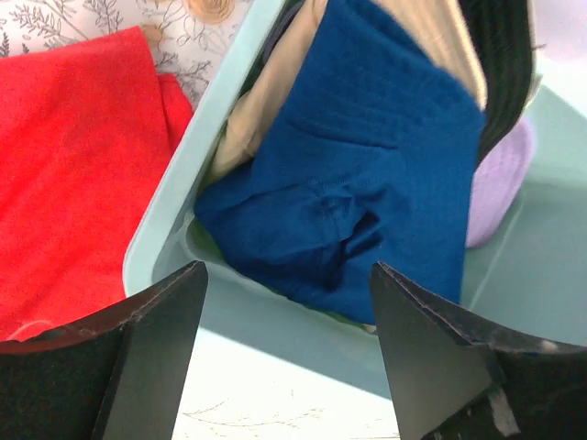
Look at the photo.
* **measured fingertip distance to the tan hat at 435,23:** 115 mm
